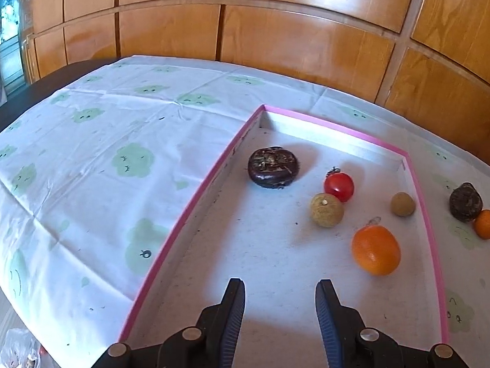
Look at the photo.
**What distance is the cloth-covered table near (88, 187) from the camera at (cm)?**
Maybe 19.7 cm.

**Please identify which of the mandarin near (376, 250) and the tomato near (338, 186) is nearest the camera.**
That would be the mandarin.

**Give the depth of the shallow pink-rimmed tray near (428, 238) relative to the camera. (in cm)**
Close to 19.1 cm.

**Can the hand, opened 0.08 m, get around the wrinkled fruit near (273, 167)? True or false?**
True

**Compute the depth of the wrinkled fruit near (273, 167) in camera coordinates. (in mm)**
It's roughly 212 mm from the lens.

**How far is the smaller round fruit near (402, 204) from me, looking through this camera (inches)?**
Roughly 8.9 in from the viewpoint.

